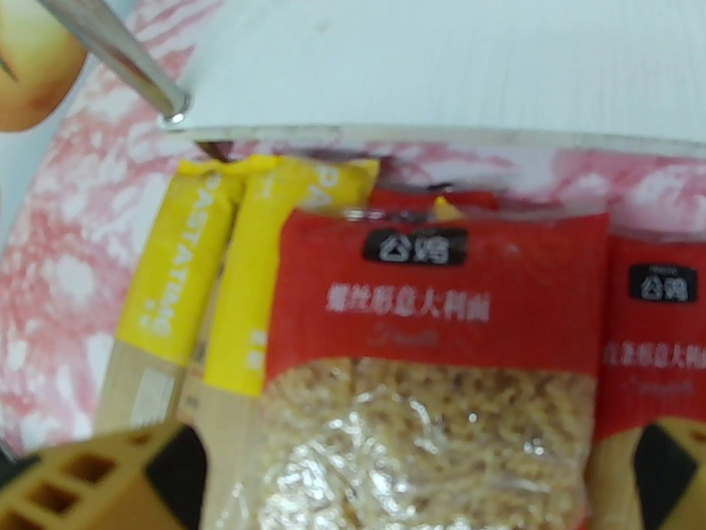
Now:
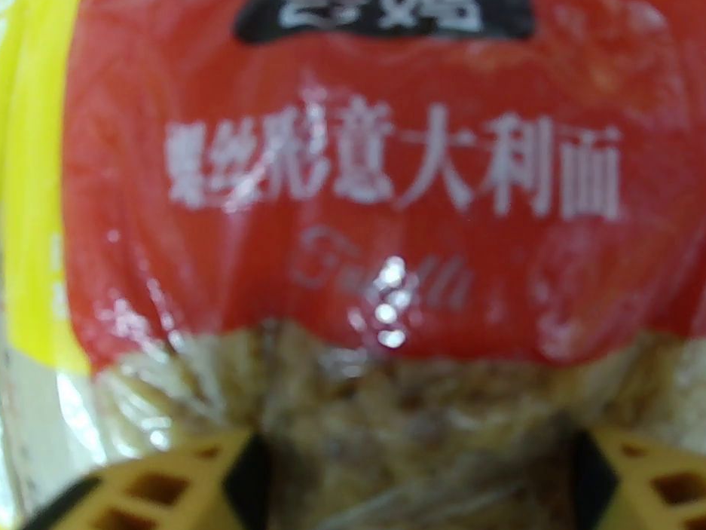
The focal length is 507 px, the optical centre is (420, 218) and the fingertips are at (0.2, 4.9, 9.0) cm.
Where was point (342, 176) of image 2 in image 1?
[397, 307]
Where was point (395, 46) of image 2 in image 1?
[418, 266]
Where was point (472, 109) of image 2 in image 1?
[440, 288]
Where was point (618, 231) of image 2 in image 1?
[488, 326]
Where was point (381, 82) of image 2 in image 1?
[413, 278]
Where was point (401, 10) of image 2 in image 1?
[422, 253]
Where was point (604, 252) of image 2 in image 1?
[482, 333]
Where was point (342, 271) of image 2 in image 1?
[394, 336]
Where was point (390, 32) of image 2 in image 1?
[417, 262]
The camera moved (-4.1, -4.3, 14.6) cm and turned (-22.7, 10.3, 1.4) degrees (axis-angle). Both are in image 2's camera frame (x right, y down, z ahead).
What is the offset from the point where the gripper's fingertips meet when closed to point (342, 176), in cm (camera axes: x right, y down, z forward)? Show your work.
Match in image 1: (397, 307)
Lens distortion: small
With the camera's turn undone = (397, 307) rotated by (22.7, -10.3, -1.4) degrees = (302, 104)
Disparity in y = 104 − 176 = -72 px
Pixels from centre = 104 − 218 = -114 px
Depth = (focal length × move down − pixels from centre × move ahead) ÷ disparity = (507 × (-4.3) − (-114) × 14.6) ÷ (-72) = (-2180.1 − (-1664.4)) ÷ (-72) = -515.7 ÷ (-72) = 7.2 cm
Right of the camera = (x − centre x) × depth ÷ focal length = (342 − 420) × 7.2 ÷ 507 = -1.1 cm
Down from the camera = (y − centre y) × depth ÷ focal length = (176 − 218) × 7.2 ÷ 507 = -0.6 cm
Offset = (right, down, depth) − fingertips = (-1.1, -0.6, 7.2) − (0.2, 4.9, 9.0) = (-1.3, -5.5, -1.8) cm
Would closing now pinch that exact spot? no
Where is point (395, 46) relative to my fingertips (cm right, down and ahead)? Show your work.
Match in image 1: (418, 266)
Lens distortion: small
With the camera's turn undone = (418, 266) rotated by (22.7, -10.3, -1.4) degrees = (321, 60)
Disparity in x = 321 − 395 = -74 px
Pixels from centre = 321 − 420 = -99 px
Depth = (focal length × move right − pixels from centre × move ahead) ÷ disparity = (507 × (-4.1) − (-99) × 14.6) ÷ (-74) = (-2078.7 − (-1445.4)) ÷ (-74) = -633.3 ÷ (-74) = 8.6 cm
Right of the camera = (x − centre x) × depth ÷ focal length = (395 − 420) × 8.6 ÷ 507 = -0.4 cm
Down from the camera = (y − centre y) × depth ÷ focal length = (46 − 218) × 8.6 ÷ 507 = -2.9 cm
Offset = (right, down, depth) − fingertips = (-0.4, -2.9, 8.6) − (0.2, 4.9, 9.0) = (-0.6, -7.8, -0.4) cm
Would closing now pinch that exact spot? no
